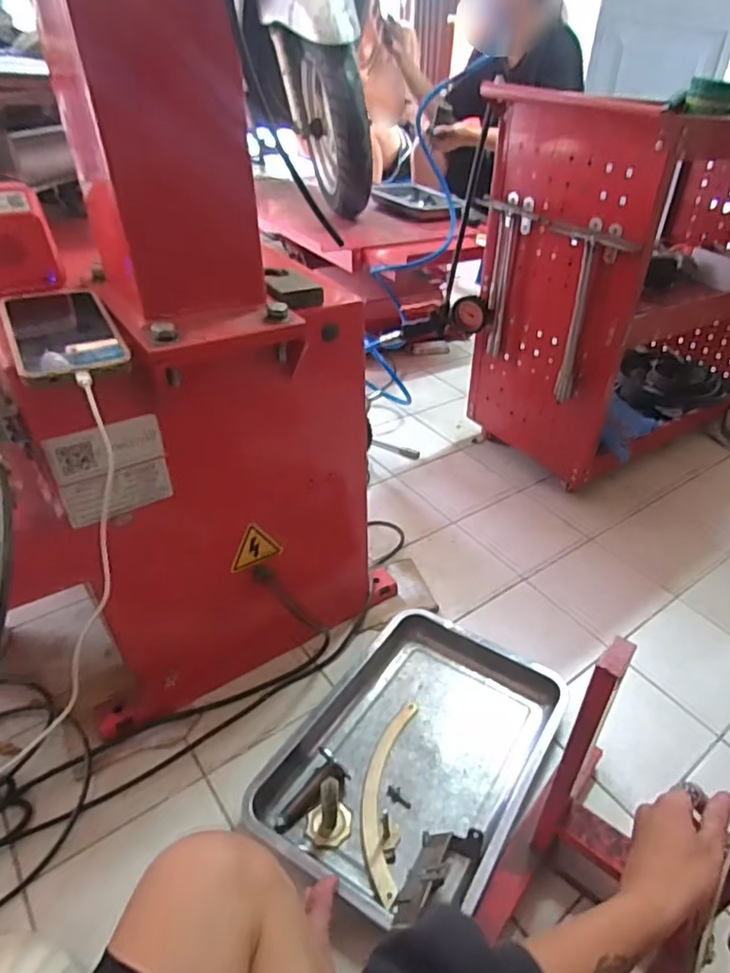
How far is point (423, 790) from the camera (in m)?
0.76
